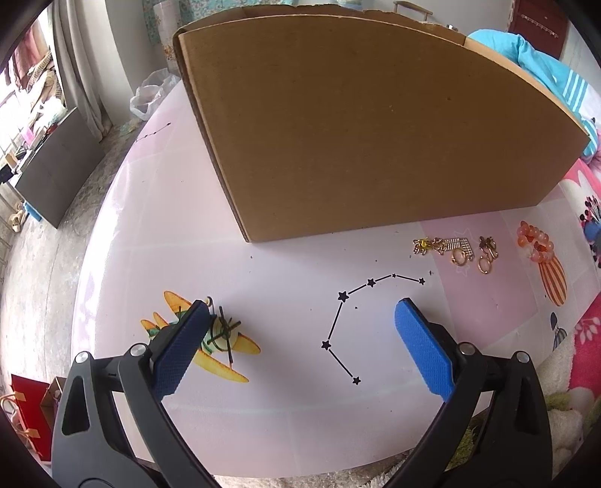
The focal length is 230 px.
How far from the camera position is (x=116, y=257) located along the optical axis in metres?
0.120

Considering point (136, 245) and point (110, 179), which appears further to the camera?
point (110, 179)

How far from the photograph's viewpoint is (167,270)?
4.65 inches

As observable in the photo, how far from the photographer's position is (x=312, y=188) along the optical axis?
99mm

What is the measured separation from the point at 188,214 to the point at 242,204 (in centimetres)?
5.9

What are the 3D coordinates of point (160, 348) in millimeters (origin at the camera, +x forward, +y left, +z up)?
(63, 50, -39)

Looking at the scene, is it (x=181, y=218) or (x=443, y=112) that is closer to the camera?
(x=443, y=112)

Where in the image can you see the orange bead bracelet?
[535, 242]

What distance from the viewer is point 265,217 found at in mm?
112

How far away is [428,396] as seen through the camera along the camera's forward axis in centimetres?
8.5

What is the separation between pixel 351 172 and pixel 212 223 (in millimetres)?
88

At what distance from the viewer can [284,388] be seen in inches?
3.56

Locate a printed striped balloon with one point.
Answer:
(552, 280)

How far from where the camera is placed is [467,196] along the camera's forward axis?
0.120 m

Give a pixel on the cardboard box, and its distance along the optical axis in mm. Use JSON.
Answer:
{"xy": [376, 128], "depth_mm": 75}

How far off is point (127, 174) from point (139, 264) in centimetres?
10.2

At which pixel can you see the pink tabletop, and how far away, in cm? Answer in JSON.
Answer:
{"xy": [286, 424], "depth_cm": 8.1}

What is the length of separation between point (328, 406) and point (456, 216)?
14.7 centimetres

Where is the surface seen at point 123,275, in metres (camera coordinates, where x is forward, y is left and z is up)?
(0.114, 0.114, -0.024)

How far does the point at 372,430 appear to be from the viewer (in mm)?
78

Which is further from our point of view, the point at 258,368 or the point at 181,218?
the point at 181,218
